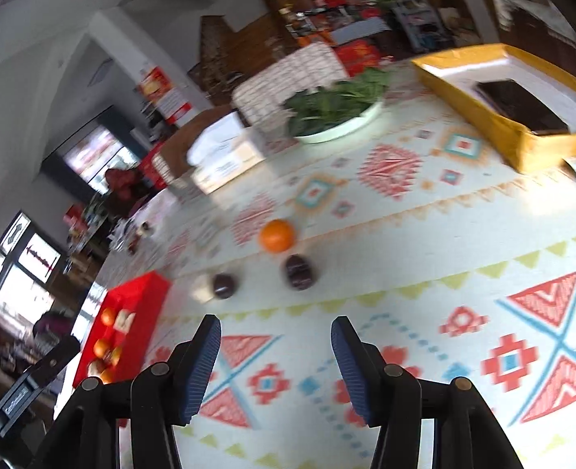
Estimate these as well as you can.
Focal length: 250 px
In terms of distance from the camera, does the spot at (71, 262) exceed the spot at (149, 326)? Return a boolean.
true
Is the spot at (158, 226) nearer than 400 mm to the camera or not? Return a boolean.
false
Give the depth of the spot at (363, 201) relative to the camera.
234 mm from the camera.
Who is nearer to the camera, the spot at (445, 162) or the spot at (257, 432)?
the spot at (257, 432)
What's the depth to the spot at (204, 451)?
About 138 mm from the camera.
